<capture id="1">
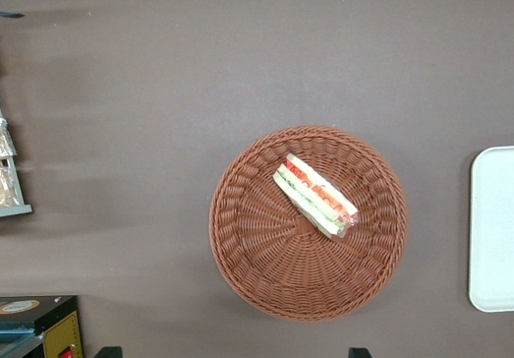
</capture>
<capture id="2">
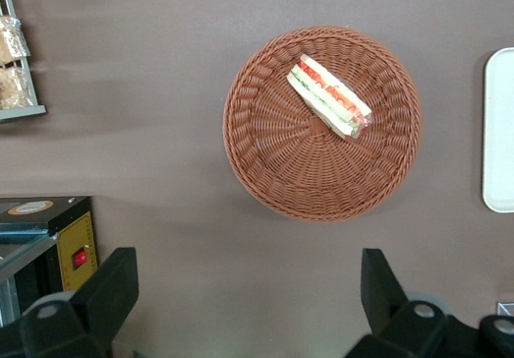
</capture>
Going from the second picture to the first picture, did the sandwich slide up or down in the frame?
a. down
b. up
a
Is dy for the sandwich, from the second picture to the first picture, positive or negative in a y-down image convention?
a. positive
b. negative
a
